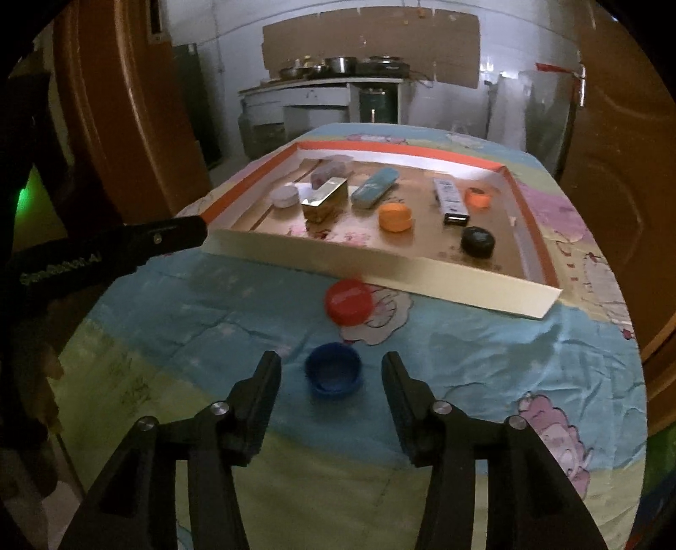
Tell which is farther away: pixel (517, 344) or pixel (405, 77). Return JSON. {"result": "pixel (405, 77)"}
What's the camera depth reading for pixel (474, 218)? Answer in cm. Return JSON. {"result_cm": 22.6}
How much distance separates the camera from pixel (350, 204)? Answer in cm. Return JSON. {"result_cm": 25.5}
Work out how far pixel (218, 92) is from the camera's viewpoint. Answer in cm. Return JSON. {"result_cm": 193.3}
